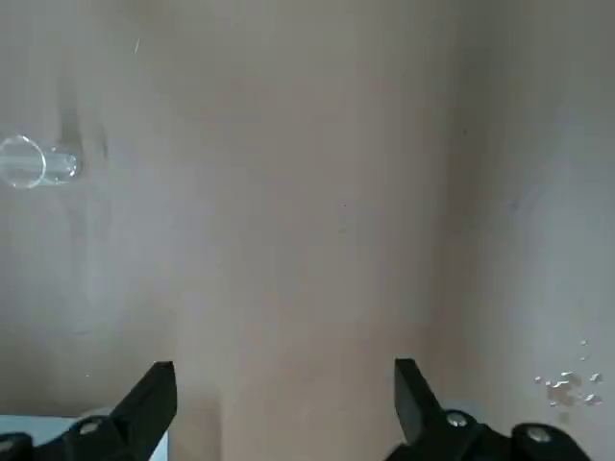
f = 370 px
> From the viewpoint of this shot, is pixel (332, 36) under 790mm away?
Yes.
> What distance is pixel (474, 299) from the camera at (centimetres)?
Roughly 43.9cm.
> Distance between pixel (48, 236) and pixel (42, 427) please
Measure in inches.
Roughly 9.1in in a straight line.
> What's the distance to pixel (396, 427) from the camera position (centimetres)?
Close to 46.7cm.
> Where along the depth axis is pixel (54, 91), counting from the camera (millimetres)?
Approximately 403mm.
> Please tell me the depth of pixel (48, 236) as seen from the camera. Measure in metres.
Roughly 0.429m.
